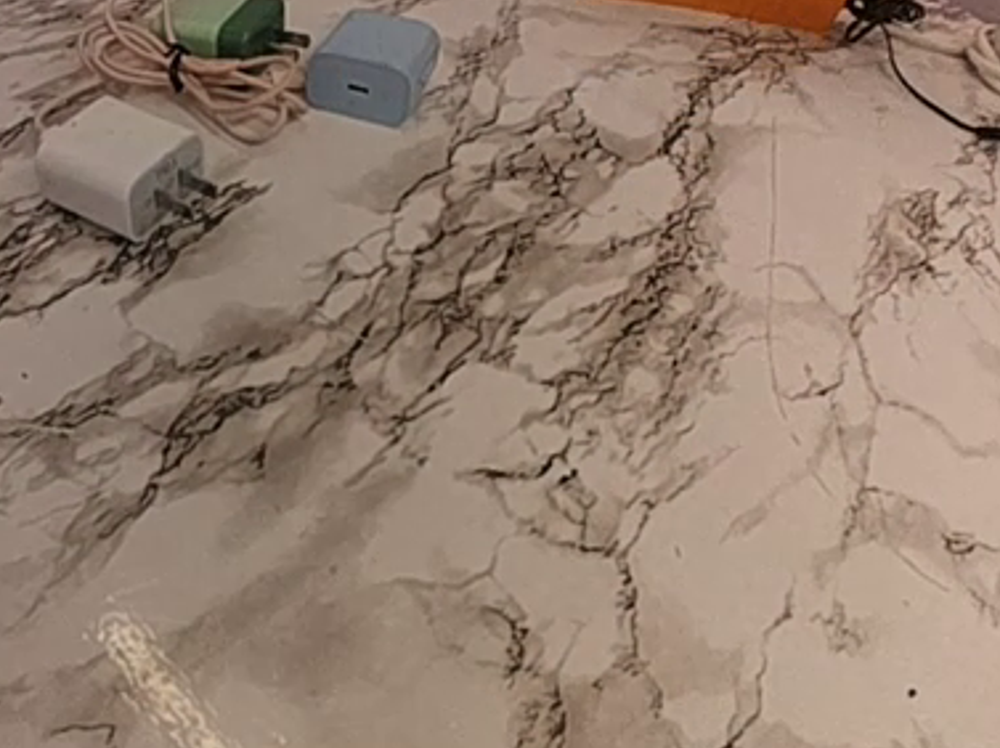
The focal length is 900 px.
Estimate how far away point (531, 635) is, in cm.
21.5
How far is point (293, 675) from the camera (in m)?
0.203
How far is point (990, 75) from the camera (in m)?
0.473
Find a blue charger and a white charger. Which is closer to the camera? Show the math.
Blue charger: pixel (370, 70), depth ≈ 32.5 cm
White charger: pixel (115, 163), depth ≈ 27.3 cm
Compare the depths: 27.3 < 32.5
Closer: white charger
